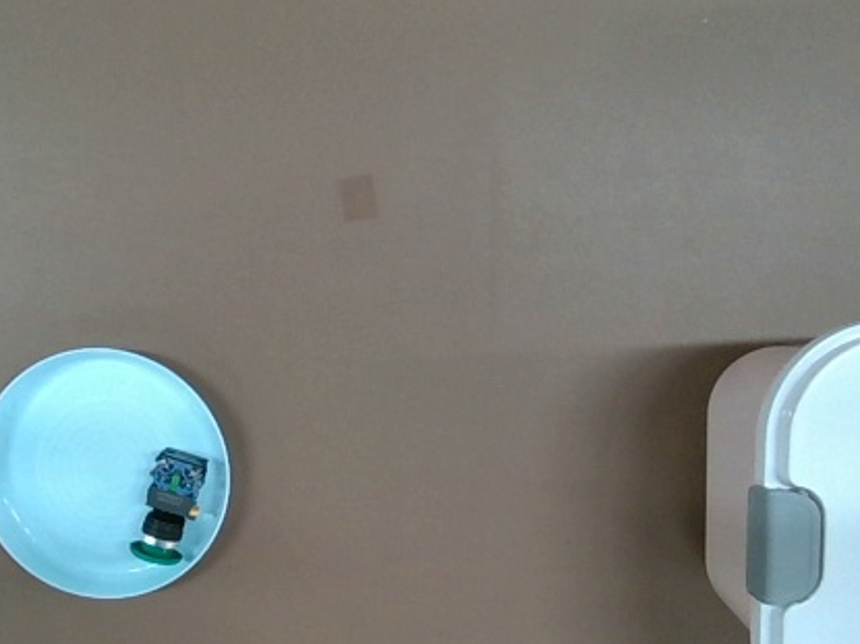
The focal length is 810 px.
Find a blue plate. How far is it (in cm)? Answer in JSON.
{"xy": [56, 477], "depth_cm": 59.2}
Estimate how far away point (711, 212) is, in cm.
55.3
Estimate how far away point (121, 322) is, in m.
0.577
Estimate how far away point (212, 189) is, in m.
0.562
